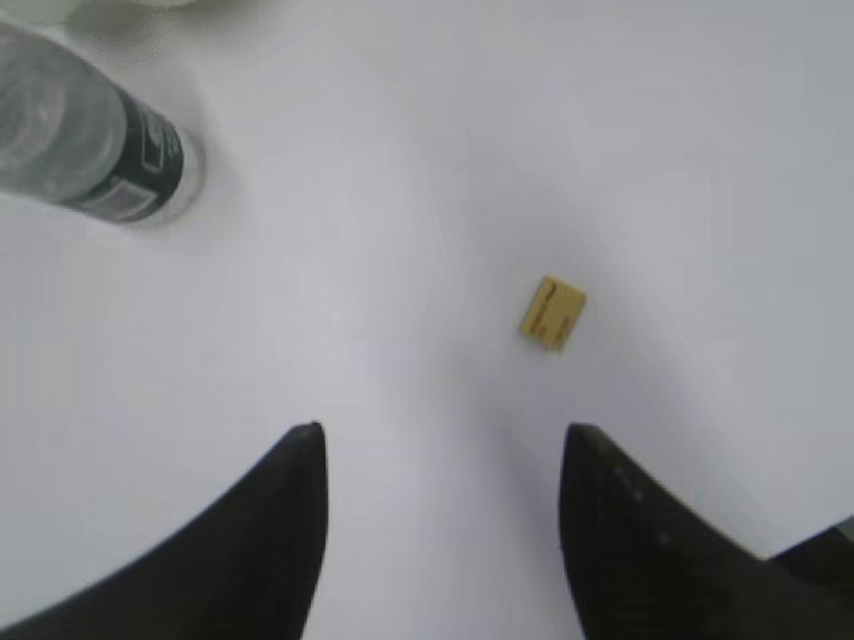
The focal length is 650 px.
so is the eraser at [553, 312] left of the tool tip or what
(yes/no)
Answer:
No
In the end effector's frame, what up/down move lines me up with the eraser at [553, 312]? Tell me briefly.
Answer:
You'd move 4.4 cm down.
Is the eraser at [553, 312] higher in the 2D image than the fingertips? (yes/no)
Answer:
Yes.
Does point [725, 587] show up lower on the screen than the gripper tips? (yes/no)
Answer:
Yes.
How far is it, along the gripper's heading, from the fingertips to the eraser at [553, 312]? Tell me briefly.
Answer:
Around 18.5 cm forward.
